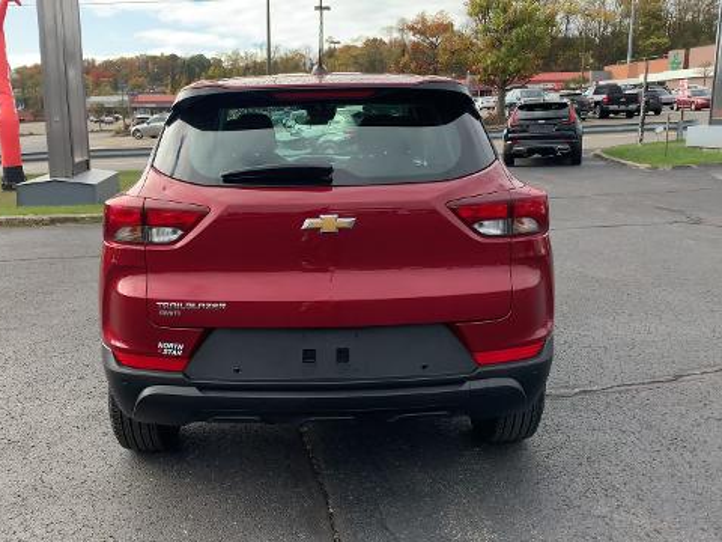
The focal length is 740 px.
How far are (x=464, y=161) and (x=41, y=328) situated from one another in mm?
3996

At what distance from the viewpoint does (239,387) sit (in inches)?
108

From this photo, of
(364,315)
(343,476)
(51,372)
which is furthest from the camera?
(51,372)

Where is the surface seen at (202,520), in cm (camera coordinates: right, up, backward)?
(-63, -99, -293)

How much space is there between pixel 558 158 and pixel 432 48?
32021 millimetres

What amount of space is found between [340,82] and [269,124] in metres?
0.34

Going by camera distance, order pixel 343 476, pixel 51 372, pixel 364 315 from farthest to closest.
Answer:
pixel 51 372 > pixel 343 476 > pixel 364 315

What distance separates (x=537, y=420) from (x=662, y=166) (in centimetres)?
1510

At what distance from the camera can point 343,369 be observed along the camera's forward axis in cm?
275

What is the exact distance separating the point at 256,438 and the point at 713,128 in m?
19.6

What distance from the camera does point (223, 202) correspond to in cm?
274

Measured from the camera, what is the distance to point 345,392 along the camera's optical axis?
2752mm

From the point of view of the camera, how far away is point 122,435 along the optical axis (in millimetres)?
3356

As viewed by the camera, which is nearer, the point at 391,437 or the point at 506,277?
the point at 506,277

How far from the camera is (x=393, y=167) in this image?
290 centimetres

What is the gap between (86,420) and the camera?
389 cm

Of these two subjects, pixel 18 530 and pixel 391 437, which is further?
pixel 391 437

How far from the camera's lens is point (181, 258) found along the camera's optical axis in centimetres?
274

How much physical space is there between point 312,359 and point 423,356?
41 centimetres

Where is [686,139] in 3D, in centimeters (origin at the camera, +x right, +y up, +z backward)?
(903, 366, -2133)

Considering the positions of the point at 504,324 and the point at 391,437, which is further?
the point at 391,437

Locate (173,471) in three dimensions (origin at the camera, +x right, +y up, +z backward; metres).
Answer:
(-0.85, -0.91, -3.34)

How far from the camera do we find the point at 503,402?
2891 millimetres
